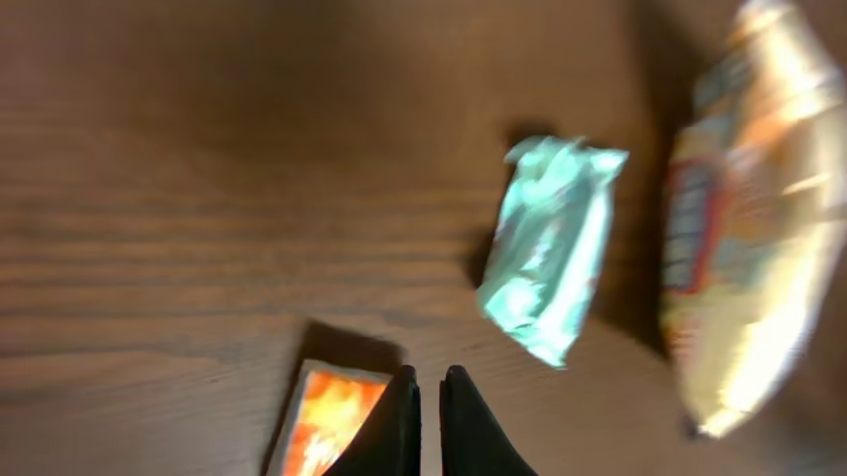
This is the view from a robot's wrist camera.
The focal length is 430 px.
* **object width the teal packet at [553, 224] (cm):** 5
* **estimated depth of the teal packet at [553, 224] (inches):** 9
